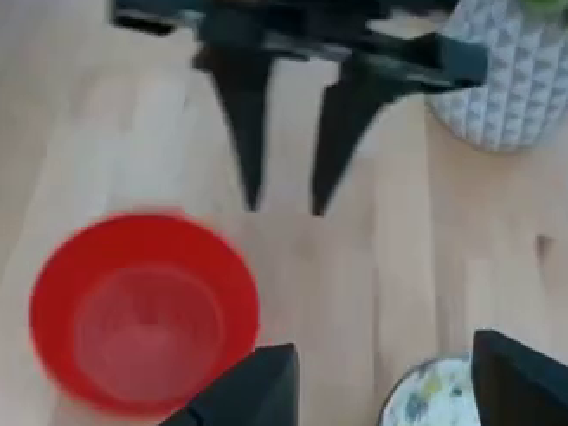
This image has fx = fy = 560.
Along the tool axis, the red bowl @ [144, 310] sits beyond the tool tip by 208 mm.
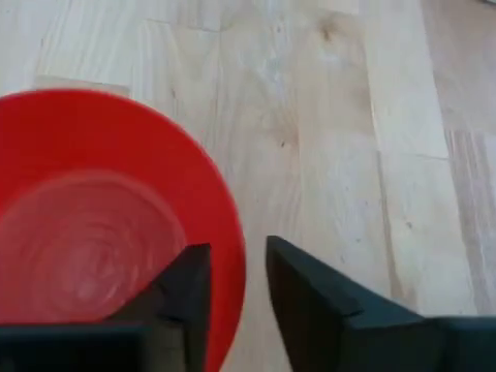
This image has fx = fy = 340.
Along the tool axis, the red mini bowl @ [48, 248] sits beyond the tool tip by 14 mm.
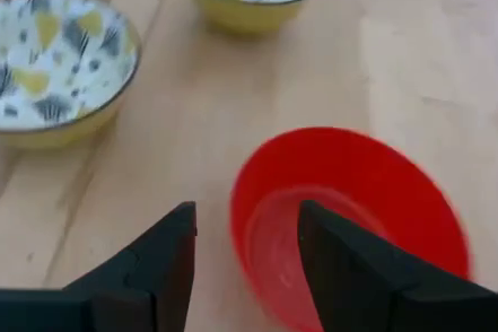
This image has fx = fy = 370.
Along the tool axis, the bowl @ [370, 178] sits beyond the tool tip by 102 mm.
